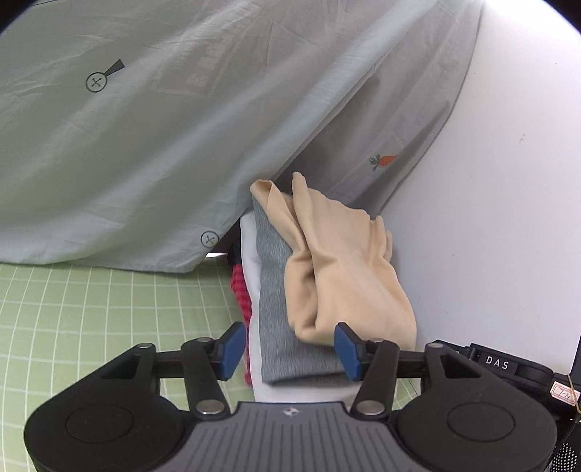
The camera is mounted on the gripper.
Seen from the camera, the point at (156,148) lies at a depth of 11.6 inches.
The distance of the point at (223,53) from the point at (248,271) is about 10.9 inches.
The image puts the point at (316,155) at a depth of 15.8 inches.
